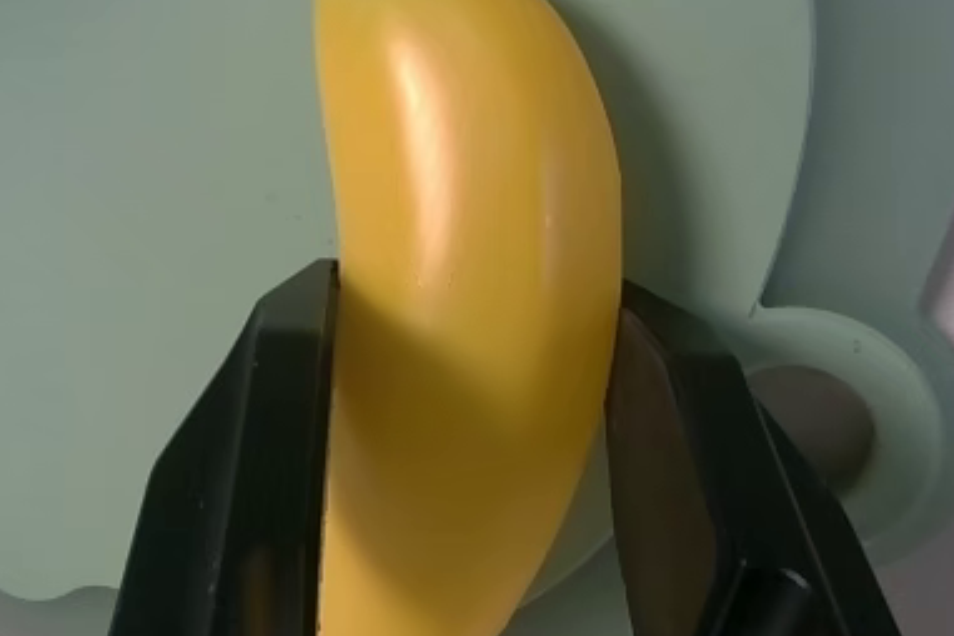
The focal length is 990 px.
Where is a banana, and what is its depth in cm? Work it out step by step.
Location: (466, 123)
Edge pixels: (341, 259), (618, 240)
Apparent size = sqrt((618 - 341)**2 + (259 - 240)**2) = 278 px
Real size ~ 3.2 cm
Depth = focal length * real size / apparent size = 990 * 3.2 / 278 = 11.4 cm
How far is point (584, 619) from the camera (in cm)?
15.1
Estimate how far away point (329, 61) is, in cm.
11.5
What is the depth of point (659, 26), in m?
0.127
